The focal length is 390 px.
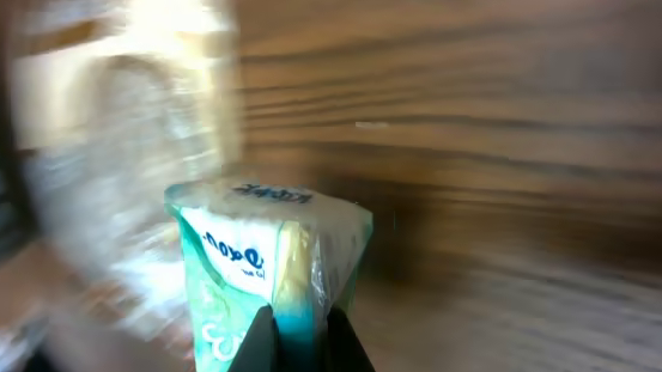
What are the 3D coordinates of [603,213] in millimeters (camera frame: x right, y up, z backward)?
(62, -6, -90)

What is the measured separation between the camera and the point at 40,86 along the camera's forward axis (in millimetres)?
201

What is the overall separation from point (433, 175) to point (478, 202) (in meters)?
0.015

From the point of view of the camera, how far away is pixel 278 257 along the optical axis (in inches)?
3.30

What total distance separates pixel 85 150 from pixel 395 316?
174 mm

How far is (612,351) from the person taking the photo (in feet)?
0.316

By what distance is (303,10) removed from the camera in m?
0.131

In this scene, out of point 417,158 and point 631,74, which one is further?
point 417,158

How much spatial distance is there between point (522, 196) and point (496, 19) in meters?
0.044

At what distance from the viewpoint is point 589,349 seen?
0.100 metres

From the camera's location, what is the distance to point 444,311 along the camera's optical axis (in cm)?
12.5

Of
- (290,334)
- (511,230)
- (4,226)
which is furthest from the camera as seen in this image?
(4,226)

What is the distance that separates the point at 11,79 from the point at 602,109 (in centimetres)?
53.2

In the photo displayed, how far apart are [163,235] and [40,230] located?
14.23 inches

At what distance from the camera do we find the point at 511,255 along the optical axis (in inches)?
4.19

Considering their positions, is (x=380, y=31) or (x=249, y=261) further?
(x=380, y=31)

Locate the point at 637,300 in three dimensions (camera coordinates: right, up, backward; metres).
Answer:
(0.069, -0.026, -0.090)

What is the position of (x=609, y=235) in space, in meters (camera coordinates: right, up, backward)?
(0.063, -0.011, -0.090)

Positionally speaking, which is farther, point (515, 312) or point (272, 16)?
point (272, 16)

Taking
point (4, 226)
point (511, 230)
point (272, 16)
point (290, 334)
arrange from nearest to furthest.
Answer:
point (290, 334), point (511, 230), point (272, 16), point (4, 226)

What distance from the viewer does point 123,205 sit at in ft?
0.646

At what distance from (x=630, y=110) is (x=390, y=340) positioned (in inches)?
4.06

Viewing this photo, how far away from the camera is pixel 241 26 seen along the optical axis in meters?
0.154
